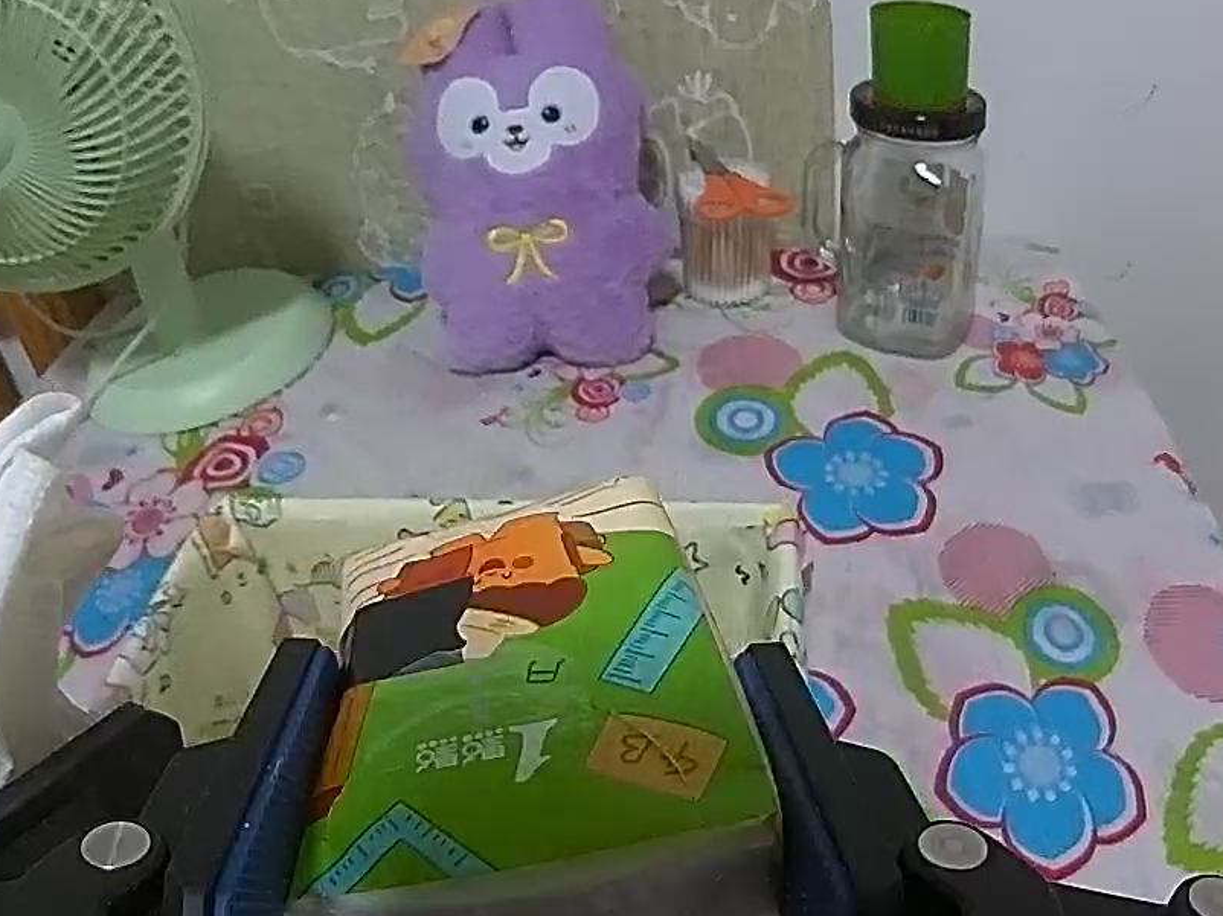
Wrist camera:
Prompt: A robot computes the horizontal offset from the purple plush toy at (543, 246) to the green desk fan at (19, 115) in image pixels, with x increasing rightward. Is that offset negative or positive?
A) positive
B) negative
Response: B) negative

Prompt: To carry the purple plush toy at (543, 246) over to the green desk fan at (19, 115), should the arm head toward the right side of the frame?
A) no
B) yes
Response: A) no

